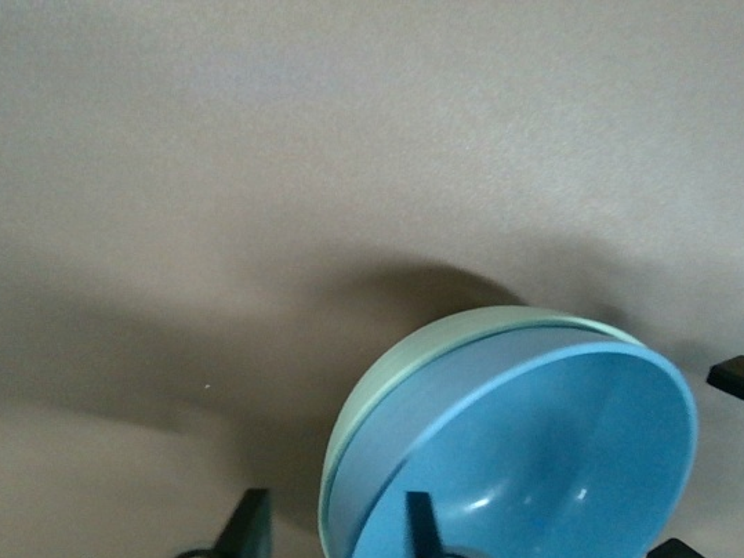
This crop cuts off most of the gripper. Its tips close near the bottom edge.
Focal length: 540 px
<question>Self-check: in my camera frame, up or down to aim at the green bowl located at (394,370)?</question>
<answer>Up</answer>
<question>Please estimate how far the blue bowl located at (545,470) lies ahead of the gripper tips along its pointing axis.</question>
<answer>0.060 m</answer>
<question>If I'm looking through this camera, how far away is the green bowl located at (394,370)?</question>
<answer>0.162 m</answer>
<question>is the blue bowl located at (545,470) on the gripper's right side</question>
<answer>Yes</answer>
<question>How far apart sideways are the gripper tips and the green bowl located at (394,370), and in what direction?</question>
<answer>0.018 m right</answer>
